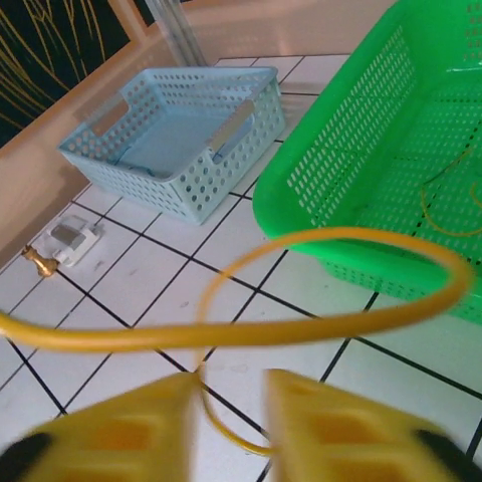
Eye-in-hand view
Input: Hey, is the green basket seen at (x=341, y=171) within 71 centimetres of your fingertips right now? (Y/N)
Output: Y.
